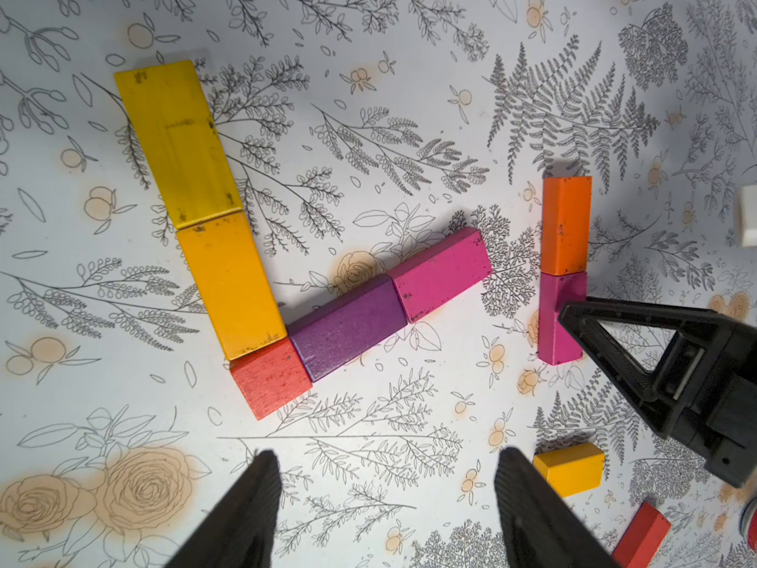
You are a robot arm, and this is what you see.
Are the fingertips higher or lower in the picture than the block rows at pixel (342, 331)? lower
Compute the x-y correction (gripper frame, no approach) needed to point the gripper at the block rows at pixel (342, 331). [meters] 0.022 meters to the left, 0.028 meters down
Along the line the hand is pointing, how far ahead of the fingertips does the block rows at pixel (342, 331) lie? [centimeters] 9.0 centimeters
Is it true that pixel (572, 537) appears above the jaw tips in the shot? no
